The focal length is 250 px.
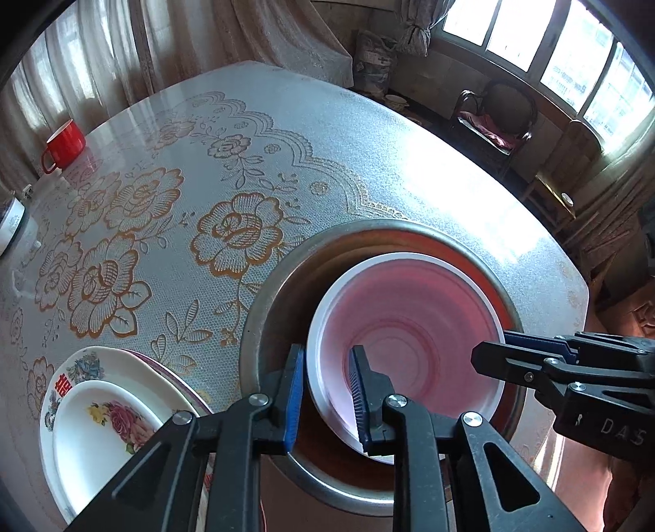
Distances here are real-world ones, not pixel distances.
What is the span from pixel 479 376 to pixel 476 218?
0.197 metres

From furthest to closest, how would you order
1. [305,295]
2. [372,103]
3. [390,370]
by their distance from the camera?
[372,103] → [390,370] → [305,295]

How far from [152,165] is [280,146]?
0.179 m

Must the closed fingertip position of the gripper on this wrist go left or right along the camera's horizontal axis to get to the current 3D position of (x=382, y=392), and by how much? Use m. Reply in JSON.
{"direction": "right", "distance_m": 0.020}

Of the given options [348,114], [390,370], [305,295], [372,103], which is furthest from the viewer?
[372,103]

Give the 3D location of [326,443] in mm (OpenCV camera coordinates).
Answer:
(0, 80, 110)

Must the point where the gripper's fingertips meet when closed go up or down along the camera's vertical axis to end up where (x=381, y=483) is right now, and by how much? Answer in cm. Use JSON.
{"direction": "down", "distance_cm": 6.6}

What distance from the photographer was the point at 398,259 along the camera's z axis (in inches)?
5.37

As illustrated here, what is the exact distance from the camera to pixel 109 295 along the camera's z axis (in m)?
0.172

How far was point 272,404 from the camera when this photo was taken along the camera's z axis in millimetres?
77

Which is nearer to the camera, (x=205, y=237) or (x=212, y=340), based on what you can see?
(x=212, y=340)

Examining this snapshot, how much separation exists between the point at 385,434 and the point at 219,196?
0.801 feet

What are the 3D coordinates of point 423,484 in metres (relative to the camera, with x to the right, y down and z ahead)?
(0.023, 0.047, 0.042)

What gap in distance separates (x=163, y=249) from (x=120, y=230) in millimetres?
79

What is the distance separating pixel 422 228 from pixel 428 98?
2.418 m

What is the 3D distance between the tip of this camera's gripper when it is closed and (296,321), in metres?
0.023

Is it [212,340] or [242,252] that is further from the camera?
[242,252]

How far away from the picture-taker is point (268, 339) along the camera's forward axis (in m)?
0.121

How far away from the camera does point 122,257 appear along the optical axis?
0.190 meters

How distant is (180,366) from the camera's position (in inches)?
6.12

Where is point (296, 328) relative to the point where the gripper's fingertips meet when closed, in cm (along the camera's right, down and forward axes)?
(-1.5, -1.2, 0.3)

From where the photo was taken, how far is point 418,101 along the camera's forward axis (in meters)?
1.775

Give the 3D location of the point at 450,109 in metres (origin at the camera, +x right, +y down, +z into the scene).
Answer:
(1.096, -1.544, 1.603)

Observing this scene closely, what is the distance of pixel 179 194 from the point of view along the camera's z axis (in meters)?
0.227

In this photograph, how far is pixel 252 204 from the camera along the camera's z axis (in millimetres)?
223

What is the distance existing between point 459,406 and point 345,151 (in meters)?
0.282

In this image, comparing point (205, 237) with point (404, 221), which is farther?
point (205, 237)
